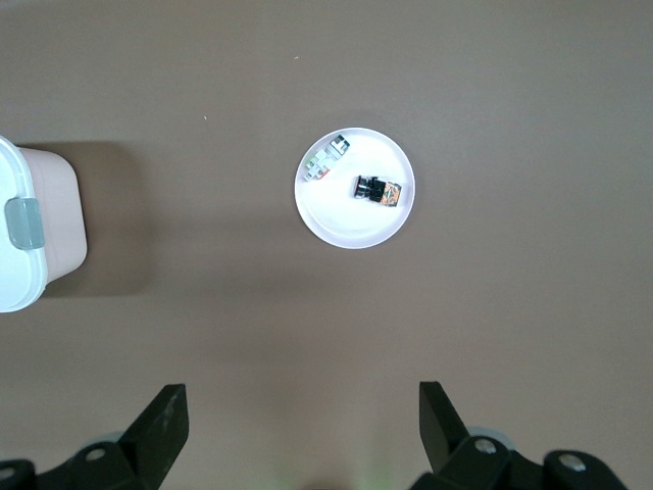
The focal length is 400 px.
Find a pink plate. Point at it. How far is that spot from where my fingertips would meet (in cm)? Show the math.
Where the fingertips would meet: pixel (302, 390), depth ≈ 16.4 cm
Pink plate: pixel (347, 230), depth ≈ 63.4 cm
Ahead = object depth − fingertip depth = 63.4 − 16.4 = 47.0 cm
Right of the fingertips ≈ 4.1 cm
Down from the fingertips ≈ -8.6 cm
Straight-line distance = √(ahead² + right² + down²) = √(47.0² + 4.1² + (-8.6)²) = 48.0 cm
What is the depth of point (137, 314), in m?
0.680
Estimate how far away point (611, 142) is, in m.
0.591
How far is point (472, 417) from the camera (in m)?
0.687
